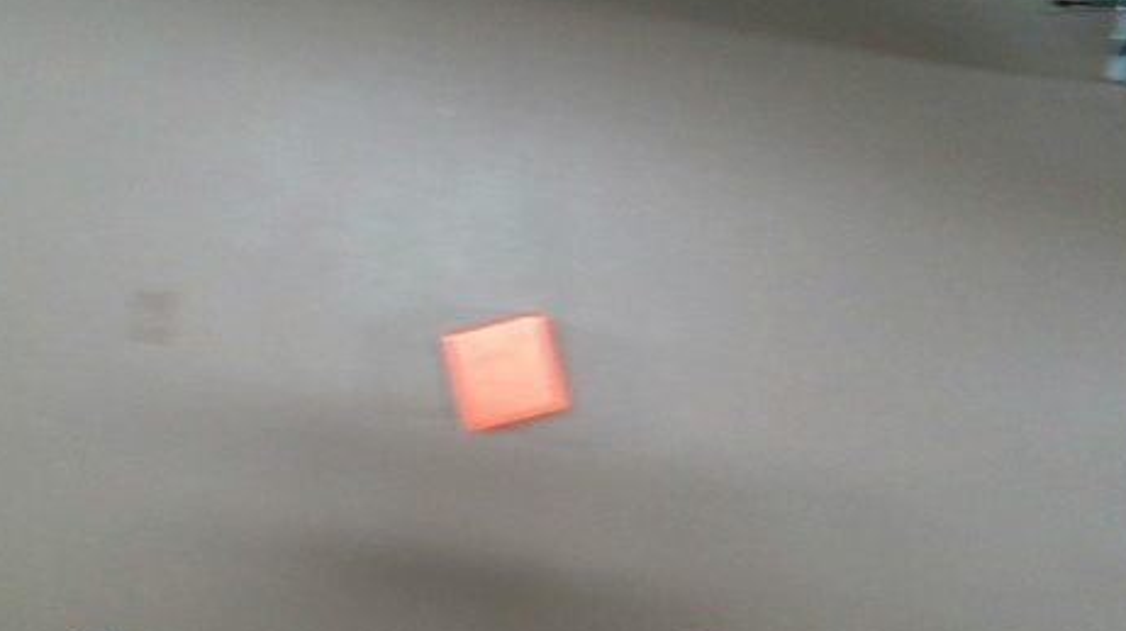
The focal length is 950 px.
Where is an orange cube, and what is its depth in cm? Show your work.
Pixel: (500, 366)
Edge pixels: (453, 384), (557, 358)
Size in the image = √((557 - 453)² + (384 - 358)²) = 107 px
Actual size ≈ 5.3 cm
Depth = focal length · actual size / size in the image = 950 · 5.3 / 107 = 47.1 cm
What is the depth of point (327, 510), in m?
0.511
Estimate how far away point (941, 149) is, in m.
0.505
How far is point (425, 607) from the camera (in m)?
0.513
